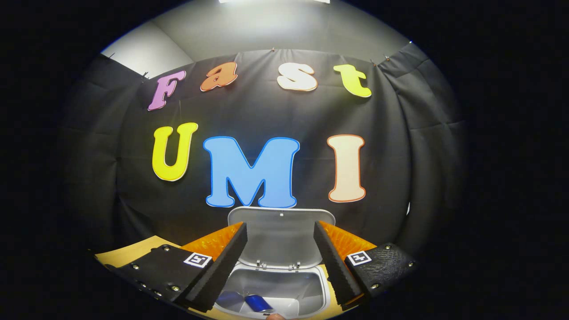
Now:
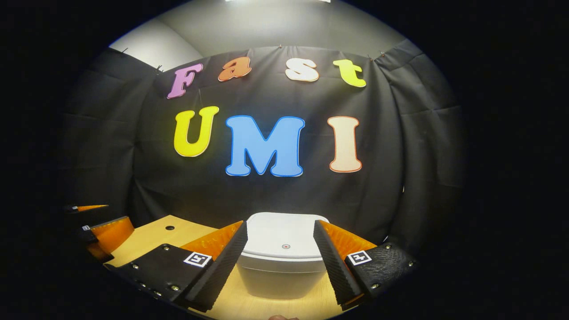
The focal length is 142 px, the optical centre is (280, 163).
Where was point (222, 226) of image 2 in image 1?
hidden
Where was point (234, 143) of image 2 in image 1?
[213, 171]
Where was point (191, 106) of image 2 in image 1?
[170, 121]
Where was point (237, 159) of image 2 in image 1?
[218, 189]
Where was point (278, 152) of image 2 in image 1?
[267, 182]
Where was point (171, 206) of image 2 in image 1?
[156, 227]
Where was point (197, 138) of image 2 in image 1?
[175, 161]
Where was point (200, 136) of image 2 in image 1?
[178, 158]
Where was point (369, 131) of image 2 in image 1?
[374, 151]
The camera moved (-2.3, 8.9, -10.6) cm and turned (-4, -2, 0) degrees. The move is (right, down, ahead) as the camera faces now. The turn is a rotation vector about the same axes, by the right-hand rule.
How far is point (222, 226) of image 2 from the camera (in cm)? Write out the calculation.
Same point in image 1: hidden, so can't triangulate
Estimated depth ≈ 61.1 cm
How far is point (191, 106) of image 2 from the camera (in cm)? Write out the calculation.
Same point in image 1: (170, 121)
Lens distortion: too large to triangulate
Estimated depth ≈ 60.5 cm
